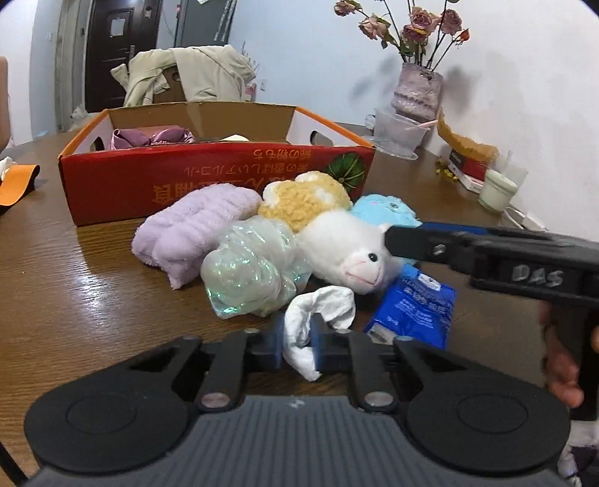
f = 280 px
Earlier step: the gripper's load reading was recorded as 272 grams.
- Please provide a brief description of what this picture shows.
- A black gripper is positioned over a wooden table holding soft toys, a crumpled white item, a blue packet and other small objects in front of a cardboard box.
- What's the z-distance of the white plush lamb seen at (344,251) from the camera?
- 0.183 meters.
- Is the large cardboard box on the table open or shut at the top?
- Open at the top
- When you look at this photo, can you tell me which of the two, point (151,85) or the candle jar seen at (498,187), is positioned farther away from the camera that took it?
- Point (151,85).
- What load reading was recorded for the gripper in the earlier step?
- The recorded load reading was 272 grams.
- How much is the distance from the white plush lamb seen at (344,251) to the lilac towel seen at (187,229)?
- 0.105 meters.
